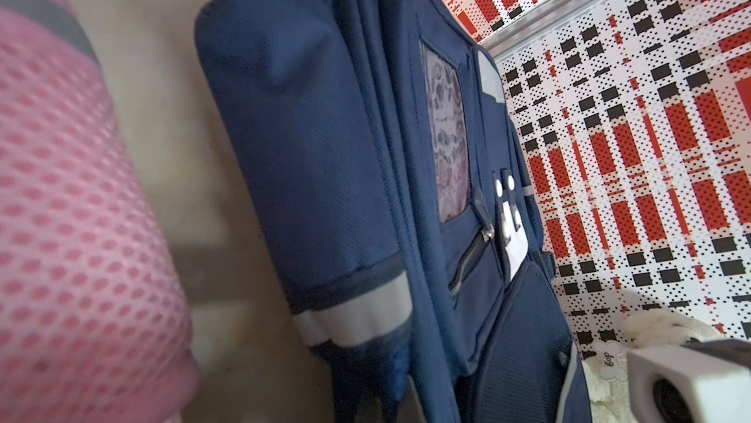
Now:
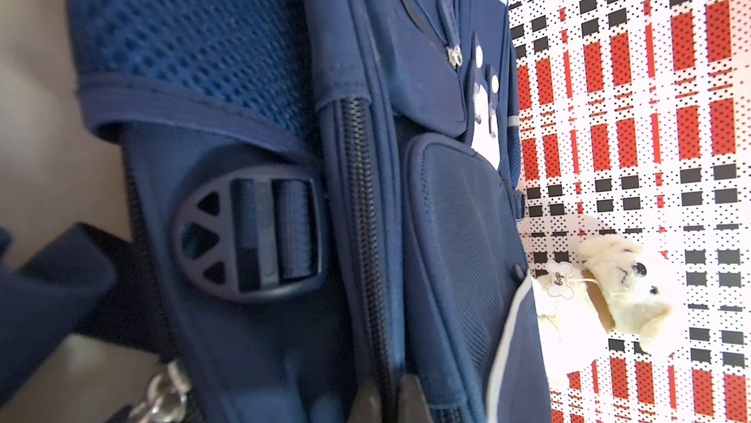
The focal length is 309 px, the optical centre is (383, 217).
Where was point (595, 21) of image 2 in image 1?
[595, 116]
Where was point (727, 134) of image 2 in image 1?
[749, 203]
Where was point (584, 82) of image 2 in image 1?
[596, 166]
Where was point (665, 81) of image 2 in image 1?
[673, 160]
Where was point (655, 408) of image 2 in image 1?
out of view
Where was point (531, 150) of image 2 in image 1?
[557, 229]
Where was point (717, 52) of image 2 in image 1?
[716, 132]
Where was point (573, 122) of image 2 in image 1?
[593, 201]
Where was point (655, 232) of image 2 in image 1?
[703, 304]
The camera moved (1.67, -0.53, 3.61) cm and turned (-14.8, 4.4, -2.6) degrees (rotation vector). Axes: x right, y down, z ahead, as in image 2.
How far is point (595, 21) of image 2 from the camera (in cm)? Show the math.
In image 1: (595, 116)
Lens distortion: small, but non-square pixels can throw off triangulation
Depth ≈ 46.5 cm
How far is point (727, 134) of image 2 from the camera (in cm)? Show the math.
In image 1: (749, 203)
Lens distortion: small
Corrected for the turn = (749, 203) rotated by (14.8, -4.4, 2.6) degrees = (711, 141)
Parallax in x = 711 - 727 = -16 px
Pixels from centre = 711 - 383 = 328 px
Depth = (focal length · move right - pixels from centre · move ahead) / parallax = (309 · 1.67 - 328 · 3.61) / (-16) = (516.03 - 1184.08) / (-16) = -668.05 / (-16) = 41.8 cm
